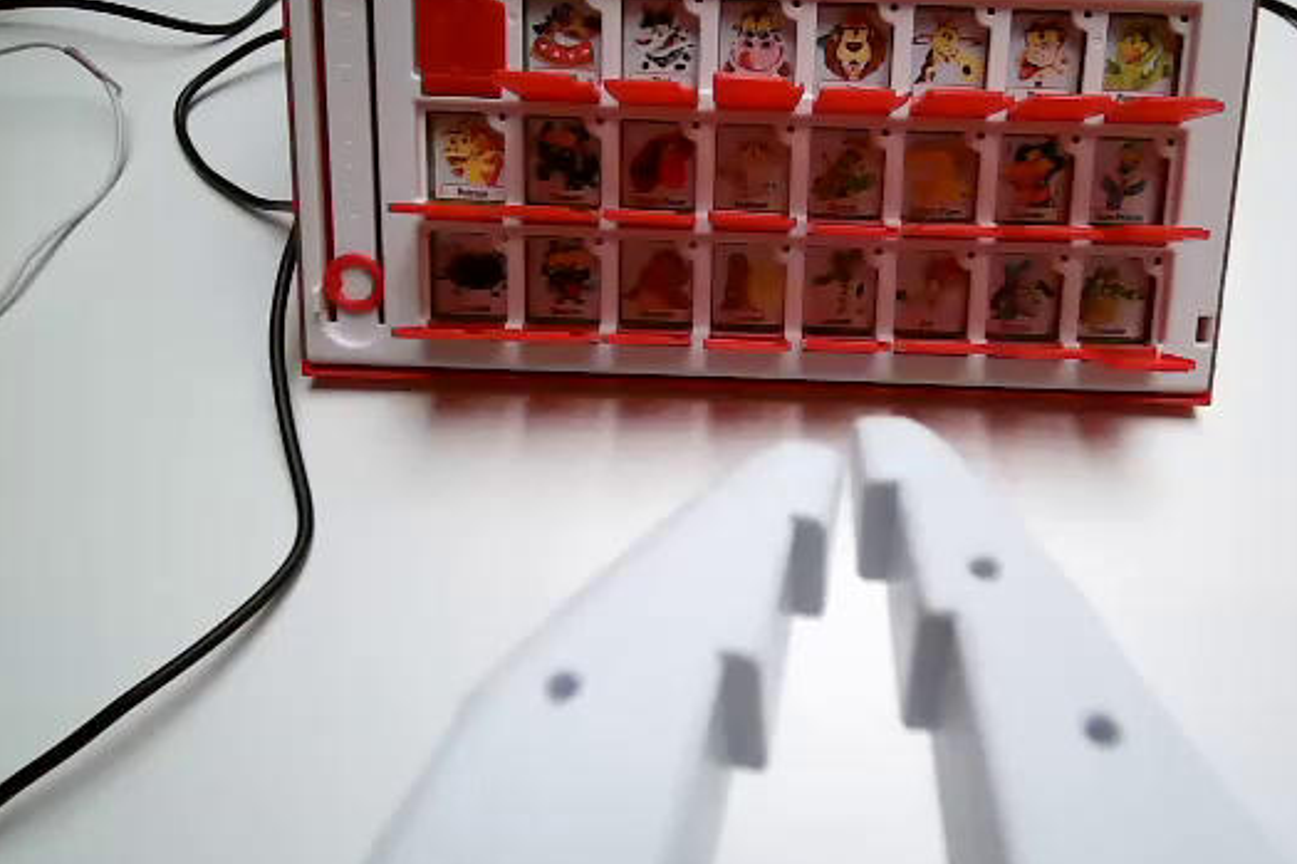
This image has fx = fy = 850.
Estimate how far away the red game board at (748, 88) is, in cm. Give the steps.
True size ≈ 30.2 cm
Edge pixels: (292, 84), (1240, 94)
Size in pixels = √((1240 − 292)² + (94 − 84)²) = 948 px
Depth = focal length × true size / size in pixels = 850 × 30.2 / 948 = 27.1 cm
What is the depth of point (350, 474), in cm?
27.4
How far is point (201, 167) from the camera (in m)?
0.35
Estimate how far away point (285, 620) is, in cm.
24.4
